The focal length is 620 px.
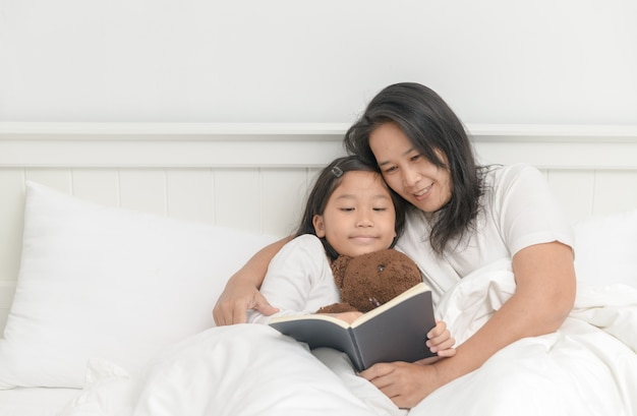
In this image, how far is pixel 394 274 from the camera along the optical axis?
119 cm

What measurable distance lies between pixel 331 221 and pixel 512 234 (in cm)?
37

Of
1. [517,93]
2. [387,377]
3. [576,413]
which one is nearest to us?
[576,413]

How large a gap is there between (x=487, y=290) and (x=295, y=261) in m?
0.38

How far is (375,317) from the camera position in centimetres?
95

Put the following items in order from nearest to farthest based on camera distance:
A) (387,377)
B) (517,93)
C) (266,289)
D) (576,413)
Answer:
1. (576,413)
2. (387,377)
3. (266,289)
4. (517,93)

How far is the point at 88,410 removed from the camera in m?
0.95

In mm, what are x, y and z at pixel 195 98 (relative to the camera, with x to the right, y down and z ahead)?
(-287, -257, 1447)

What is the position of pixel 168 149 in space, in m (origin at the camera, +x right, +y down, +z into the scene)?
(-0.35, -0.14, 1.43)

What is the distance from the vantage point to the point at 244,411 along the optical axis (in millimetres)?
793

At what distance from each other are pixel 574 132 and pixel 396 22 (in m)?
0.48

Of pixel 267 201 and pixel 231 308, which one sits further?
pixel 267 201

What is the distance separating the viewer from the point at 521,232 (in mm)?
1183

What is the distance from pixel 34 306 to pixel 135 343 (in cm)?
24

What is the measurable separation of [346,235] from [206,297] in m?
0.34

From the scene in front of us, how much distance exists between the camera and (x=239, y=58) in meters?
1.43

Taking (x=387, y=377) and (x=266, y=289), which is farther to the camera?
(x=266, y=289)

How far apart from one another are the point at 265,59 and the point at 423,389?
81 cm

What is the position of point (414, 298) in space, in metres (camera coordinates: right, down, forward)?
(0.15, 0.14, 0.95)

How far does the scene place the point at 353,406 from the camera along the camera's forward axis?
0.82 metres

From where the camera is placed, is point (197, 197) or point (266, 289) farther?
point (197, 197)

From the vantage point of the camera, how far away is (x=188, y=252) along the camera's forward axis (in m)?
1.39

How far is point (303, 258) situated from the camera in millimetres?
1273
